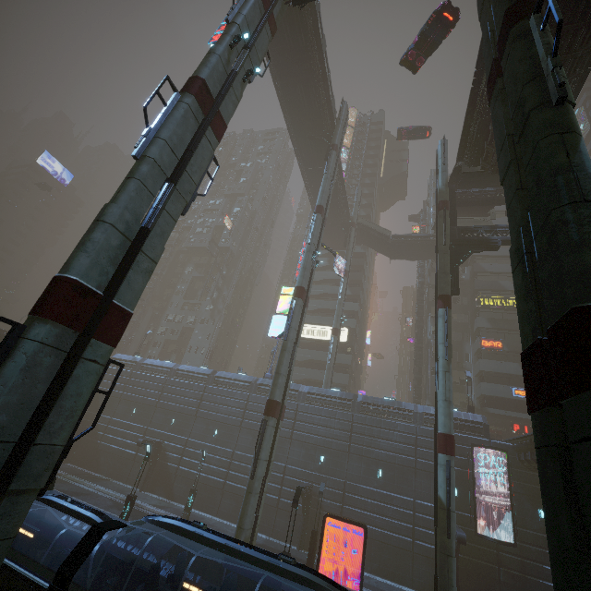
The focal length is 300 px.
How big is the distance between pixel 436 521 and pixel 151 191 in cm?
2043

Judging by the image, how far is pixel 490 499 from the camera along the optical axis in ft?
79.9

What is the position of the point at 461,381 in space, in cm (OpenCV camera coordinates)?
(2261, 1178, 4031)

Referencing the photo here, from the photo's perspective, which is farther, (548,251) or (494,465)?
(494,465)

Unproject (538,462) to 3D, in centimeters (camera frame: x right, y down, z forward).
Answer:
(386, 265, 469)

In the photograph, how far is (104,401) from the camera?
856 centimetres

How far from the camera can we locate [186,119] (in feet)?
34.4

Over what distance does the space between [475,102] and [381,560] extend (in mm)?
35183

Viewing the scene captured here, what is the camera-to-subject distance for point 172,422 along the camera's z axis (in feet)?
116

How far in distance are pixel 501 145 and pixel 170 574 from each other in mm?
15614

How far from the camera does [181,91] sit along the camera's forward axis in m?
10.8

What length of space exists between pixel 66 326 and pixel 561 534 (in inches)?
390

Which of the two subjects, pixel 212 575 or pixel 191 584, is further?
pixel 212 575

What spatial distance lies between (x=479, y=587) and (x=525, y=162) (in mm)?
30734

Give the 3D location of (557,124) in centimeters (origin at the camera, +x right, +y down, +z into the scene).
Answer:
(486, -318, 548)

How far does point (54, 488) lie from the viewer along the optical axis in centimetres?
2594

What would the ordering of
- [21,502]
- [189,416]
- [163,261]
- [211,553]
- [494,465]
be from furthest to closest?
[163,261]
[189,416]
[494,465]
[211,553]
[21,502]

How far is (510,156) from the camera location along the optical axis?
695cm

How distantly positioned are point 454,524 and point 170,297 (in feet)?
205

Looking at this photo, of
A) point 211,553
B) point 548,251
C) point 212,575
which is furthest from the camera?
point 211,553

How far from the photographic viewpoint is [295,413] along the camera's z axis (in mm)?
31844

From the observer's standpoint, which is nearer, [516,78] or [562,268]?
[562,268]

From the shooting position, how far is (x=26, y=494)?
6590 mm
